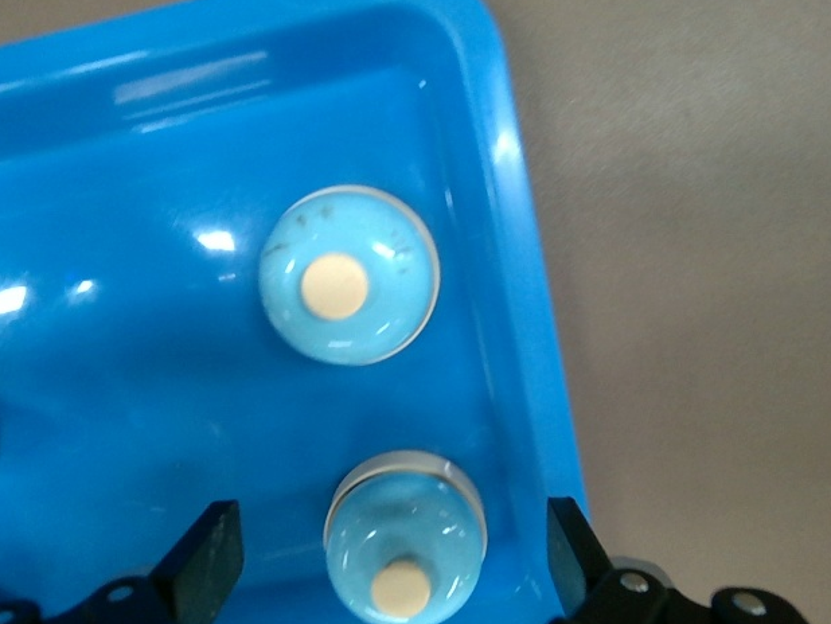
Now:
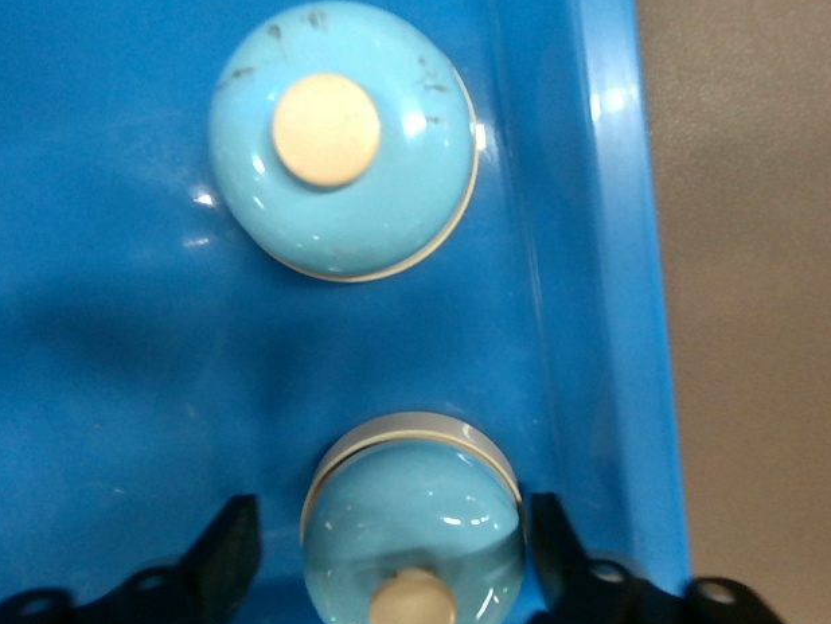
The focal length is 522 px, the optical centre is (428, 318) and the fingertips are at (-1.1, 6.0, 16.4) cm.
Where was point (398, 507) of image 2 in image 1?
[392, 520]
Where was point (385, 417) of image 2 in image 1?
[385, 454]
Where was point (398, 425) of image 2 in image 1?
[394, 461]
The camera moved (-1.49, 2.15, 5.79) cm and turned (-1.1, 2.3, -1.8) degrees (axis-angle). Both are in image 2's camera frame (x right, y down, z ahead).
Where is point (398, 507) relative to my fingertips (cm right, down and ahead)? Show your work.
Match in image 1: (392, 520)
Lens distortion: small
Corrected for the turn = (392, 520) rotated by (1.1, -2.3, 1.8) degrees = (365, 508)
Shift in x = 365 - 398 = -33 px
Pixels from centre = 365 - 428 = -63 px
Depth = (focal length · move right - pixels from centre · move ahead) / shift = (522 · (-1.49) - (-63) · 5.79) / (-33) = (-777.78 - (-364.77)) / (-33) = -413.01 / (-33) = 12.5 cm
Right of the camera = (x - centre x) · depth / focal length = (398 - 428) · 12.5 / 522 = -0.7 cm
Down from the camera = (y - centre y) · depth / focal length = (507 - 318) · 12.5 / 522 = 4.5 cm
From the fingertips = (right, down, depth) - fingertips = (-0.7, 4.5, 12.5) - (-1.1, 6.0, 16.4) = (0.4, -1.5, -3.9) cm
Would closing now pinch that exact spot? no
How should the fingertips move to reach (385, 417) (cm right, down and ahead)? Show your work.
Match in image 1: (385, 454)
Lens distortion: small
Corrected for the turn = (385, 454) rotated by (1.1, -2.3, 1.8) degrees = (360, 442)
Shift in x = 360 - 385 = -25 px
Pixels from centre = 360 - 428 = -68 px
Depth = (focal length · move right - pixels from centre · move ahead) / shift = (522 · (-1.49) - (-68) · 5.79) / (-25) = (-777.78 - (-393.72)) / (-25) = -384.06 / (-25) = 15.4 cm
Right of the camera = (x - centre x) · depth / focal length = (385 - 428) · 15.4 / 522 = -1.3 cm
Down from the camera = (y - centre y) · depth / focal length = (417 - 318) · 15.4 / 522 = 2.9 cm
From the fingertips = (right, down, depth) - fingertips = (-1.3, 2.9, 15.4) - (-1.1, 6.0, 16.4) = (-0.2, -3.1, -1.0) cm
Would closing now pinch that exact spot? no
